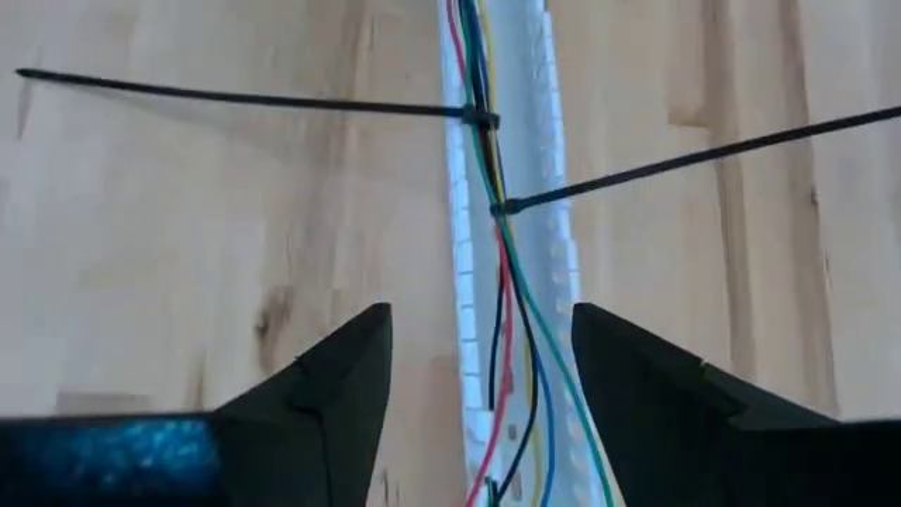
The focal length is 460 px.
- the white slotted plastic duct left-right relation to gripper: right
- the white slotted plastic duct offset above or below gripper aim (wrist camera) (centimetres; count up as positive): 5.0
- the white slotted plastic duct depth value (centimetres): 24.4
